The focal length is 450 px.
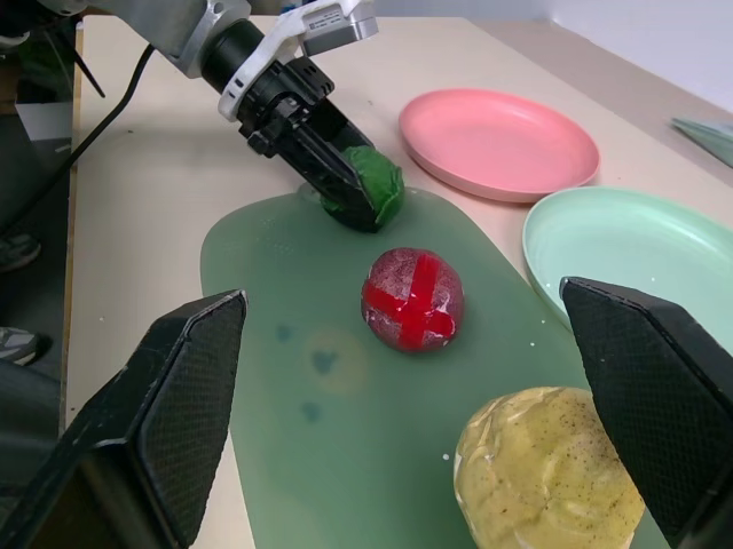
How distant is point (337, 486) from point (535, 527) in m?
0.09

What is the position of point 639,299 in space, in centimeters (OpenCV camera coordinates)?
(4.8, 0.5, 7.7)

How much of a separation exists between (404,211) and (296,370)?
16.6 centimetres

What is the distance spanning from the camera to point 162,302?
0.28m

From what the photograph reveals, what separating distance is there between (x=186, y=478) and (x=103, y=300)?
0.24 metres

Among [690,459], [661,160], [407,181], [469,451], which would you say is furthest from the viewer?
[661,160]

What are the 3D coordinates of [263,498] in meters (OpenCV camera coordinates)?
(-0.044, 0.101, 0.202)

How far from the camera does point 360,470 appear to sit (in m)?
0.21

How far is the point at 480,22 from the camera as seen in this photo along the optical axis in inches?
30.24

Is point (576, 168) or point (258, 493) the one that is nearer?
point (258, 493)

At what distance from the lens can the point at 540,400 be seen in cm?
17.3

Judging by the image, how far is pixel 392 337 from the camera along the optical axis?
0.24m

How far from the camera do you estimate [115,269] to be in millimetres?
291

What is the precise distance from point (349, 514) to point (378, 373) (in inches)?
2.97

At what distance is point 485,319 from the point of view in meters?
0.29

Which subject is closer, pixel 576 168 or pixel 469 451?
pixel 469 451

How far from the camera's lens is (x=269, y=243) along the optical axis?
1.045ft

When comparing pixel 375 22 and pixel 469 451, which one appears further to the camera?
pixel 375 22

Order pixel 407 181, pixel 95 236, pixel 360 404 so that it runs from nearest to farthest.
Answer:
pixel 360 404 < pixel 95 236 < pixel 407 181

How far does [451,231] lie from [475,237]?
0.74 inches

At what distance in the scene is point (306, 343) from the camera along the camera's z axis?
263 mm

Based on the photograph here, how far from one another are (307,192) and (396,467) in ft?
0.73

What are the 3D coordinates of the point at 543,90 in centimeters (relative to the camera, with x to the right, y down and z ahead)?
(23.2, -23.3, 57.5)
